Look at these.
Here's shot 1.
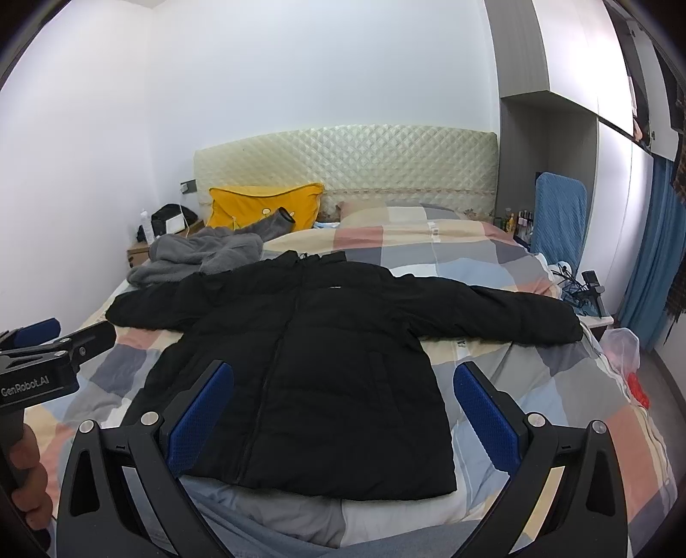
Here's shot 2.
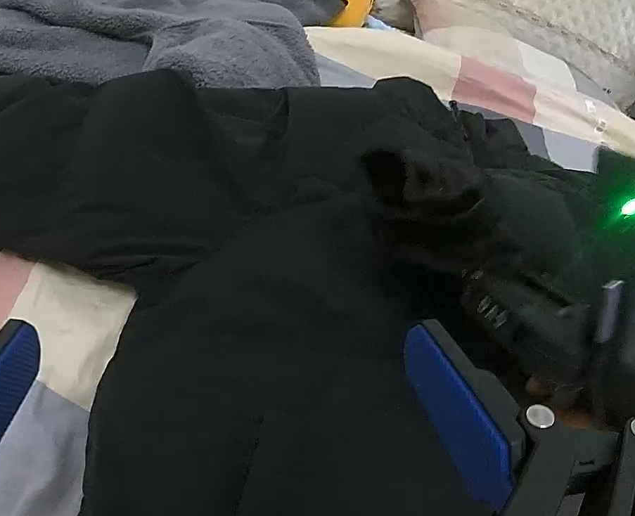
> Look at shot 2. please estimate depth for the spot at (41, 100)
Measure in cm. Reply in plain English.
The spot at (41, 100) is at a depth of 28.9 cm.
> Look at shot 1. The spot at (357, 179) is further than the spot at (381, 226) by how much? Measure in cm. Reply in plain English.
The difference in camera distance, the spot at (357, 179) minus the spot at (381, 226), is 24.8 cm.
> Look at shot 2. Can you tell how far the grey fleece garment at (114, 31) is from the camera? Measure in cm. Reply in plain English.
The distance between the lens and the grey fleece garment at (114, 31) is 43.0 cm.
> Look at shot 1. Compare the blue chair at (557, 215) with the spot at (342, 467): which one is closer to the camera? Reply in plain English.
Between the blue chair at (557, 215) and the spot at (342, 467), the one that comes first in depth is the spot at (342, 467).
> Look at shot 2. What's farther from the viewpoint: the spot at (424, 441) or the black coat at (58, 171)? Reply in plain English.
Between the spot at (424, 441) and the black coat at (58, 171), the more distant from the lens is the black coat at (58, 171).
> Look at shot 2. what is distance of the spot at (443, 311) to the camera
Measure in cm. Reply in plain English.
The camera sees the spot at (443, 311) at a depth of 30.2 cm.
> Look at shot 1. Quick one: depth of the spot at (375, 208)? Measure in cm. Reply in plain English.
The photo places the spot at (375, 208) at a depth of 118.5 cm.
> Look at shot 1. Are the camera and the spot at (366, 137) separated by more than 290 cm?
No.
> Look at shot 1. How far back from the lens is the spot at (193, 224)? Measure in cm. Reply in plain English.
By my estimate, the spot at (193, 224) is 150.4 cm from the camera.
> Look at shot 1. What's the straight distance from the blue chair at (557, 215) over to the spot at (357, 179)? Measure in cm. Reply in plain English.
The blue chair at (557, 215) and the spot at (357, 179) sit about 101.8 cm from each other.
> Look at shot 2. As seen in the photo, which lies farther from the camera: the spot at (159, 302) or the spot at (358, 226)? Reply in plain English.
Of the pair the spot at (159, 302) and the spot at (358, 226), the one farther out is the spot at (358, 226).
